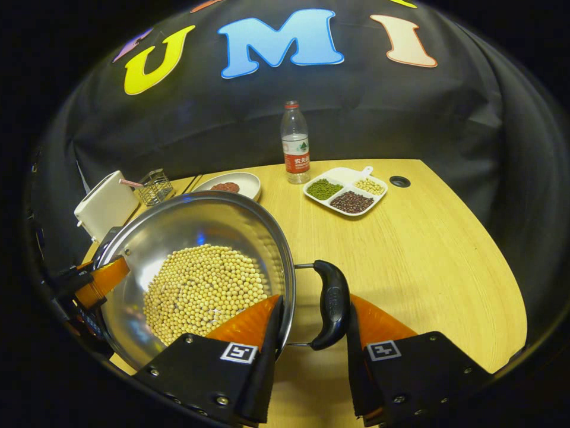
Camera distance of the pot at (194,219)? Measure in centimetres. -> About 25.0 centimetres
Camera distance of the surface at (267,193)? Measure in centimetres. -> About 46.5 centimetres
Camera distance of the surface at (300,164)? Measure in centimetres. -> About 43.4 centimetres
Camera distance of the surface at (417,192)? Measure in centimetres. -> About 36.8 centimetres
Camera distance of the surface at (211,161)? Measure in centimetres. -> About 58.2 centimetres
